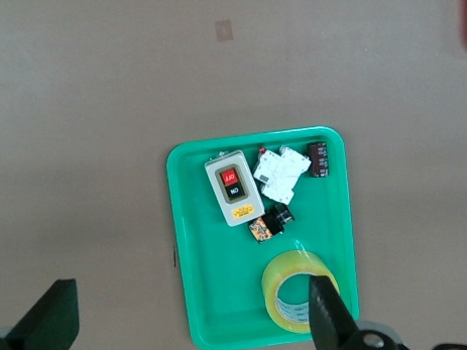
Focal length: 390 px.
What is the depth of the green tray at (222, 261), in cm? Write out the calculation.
True span ~ 26.5 cm
Opposite edges: (177, 250), (351, 228)
Span in pixels = sqrt((351 - 177)**2 + (250 - 228)**2) = 175 px
Distance from the camera = focal length * true span / span in pixels = 390 * 26.5 / 175 = 59.1 cm
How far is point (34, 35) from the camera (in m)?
0.57
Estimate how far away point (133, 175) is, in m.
0.60
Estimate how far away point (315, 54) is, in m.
0.58
